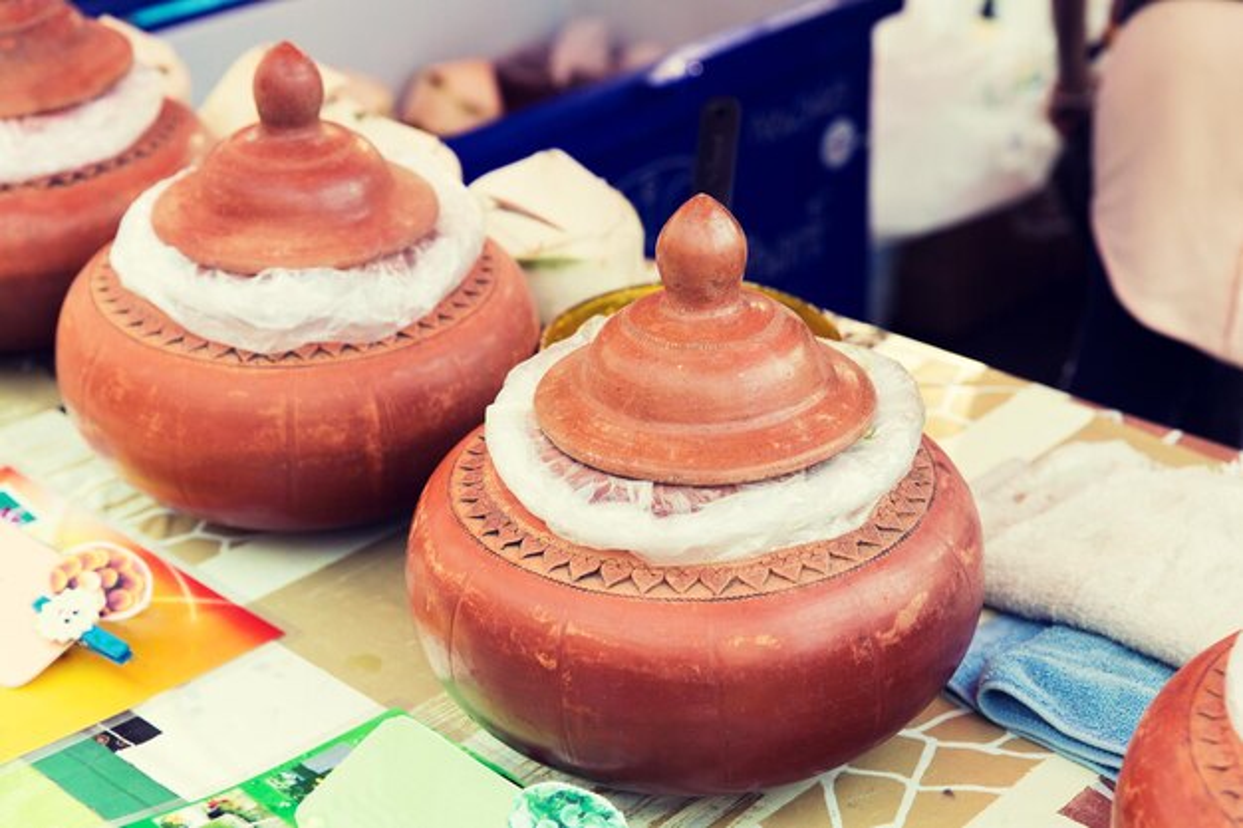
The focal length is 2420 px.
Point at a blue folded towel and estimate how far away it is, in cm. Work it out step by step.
Pixel: (1059, 688)
Edges: (966, 658), (1142, 713)
Apparent size = √((1142 − 966)² + (713 − 658)²) = 184 px
Real size ≈ 10.4 cm
Depth = focal length × real size / apparent size = 2420 × 10.4 / 184 = 136.8 cm
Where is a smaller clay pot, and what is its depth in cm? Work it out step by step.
Pixel: (308, 390)
Edges: (149, 493), (423, 183)
Apparent size = √((423 − 149)² + (493 − 183)²) = 414 px
Real size ≈ 25.1 cm
Depth = focal length × real size / apparent size = 2420 × 25.1 / 414 = 146.7 cm
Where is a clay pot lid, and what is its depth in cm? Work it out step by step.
Pixel: (705, 374)
Edges: (539, 386), (864, 374)
Apparent size = √((864 − 539)² + (386 − 374)²) = 325 px
Real size ≈ 17.0 cm
Depth = focal length × real size / apparent size = 2420 × 17.0 / 325 = 126.6 cm
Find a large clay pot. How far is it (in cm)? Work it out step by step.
Pixel: (693, 624)
Edges: (412, 604), (979, 600)
Apparent size = √((979 − 412)² + (604 − 600)²) = 567 px
Real size ≈ 29.2 cm
Depth = focal length × real size / apparent size = 2420 × 29.2 / 567 = 124.6 cm
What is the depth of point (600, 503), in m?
1.24
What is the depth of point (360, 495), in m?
1.49
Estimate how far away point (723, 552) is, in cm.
123.2
